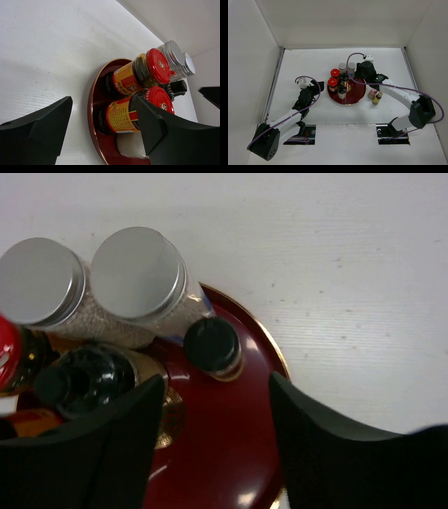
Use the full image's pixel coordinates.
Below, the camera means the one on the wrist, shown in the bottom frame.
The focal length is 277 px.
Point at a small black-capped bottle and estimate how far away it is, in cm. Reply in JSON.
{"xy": [212, 344], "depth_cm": 19.6}
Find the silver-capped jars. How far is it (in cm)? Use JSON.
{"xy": [136, 271], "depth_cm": 16.3}
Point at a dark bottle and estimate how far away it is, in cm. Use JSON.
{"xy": [88, 376], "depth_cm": 19.0}
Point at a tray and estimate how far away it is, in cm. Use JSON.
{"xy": [224, 454], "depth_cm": 28.9}
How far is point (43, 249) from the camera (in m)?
0.173
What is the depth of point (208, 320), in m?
0.203
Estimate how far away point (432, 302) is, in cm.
28.7
